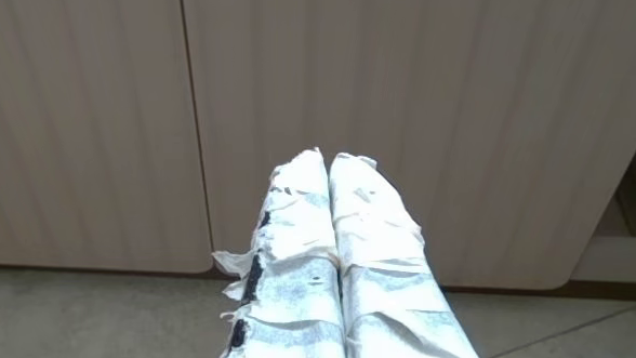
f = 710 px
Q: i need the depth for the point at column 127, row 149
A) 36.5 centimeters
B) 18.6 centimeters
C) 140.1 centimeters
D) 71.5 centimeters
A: D)
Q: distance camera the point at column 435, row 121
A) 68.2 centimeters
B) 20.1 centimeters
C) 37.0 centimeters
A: A)
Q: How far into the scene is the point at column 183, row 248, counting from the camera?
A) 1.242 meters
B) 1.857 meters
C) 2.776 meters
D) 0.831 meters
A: D)
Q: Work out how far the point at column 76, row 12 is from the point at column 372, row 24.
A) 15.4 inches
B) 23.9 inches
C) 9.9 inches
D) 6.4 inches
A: C)
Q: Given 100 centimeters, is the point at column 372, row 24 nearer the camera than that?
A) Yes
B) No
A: A)
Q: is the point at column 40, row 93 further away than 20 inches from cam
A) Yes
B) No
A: A)
